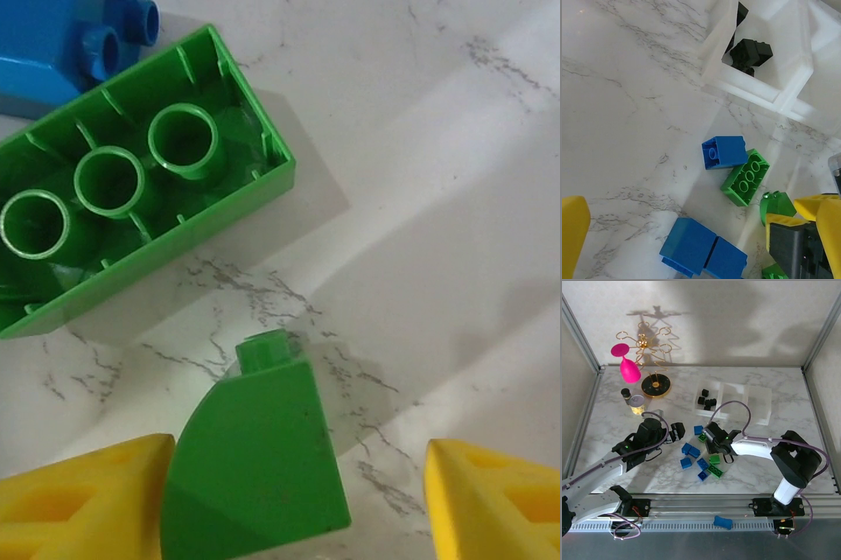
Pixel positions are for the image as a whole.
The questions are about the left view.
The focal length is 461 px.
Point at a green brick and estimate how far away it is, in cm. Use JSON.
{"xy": [259, 467], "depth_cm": 7.4}
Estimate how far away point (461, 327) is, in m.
0.108
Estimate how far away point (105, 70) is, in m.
0.086
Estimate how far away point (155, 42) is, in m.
0.108
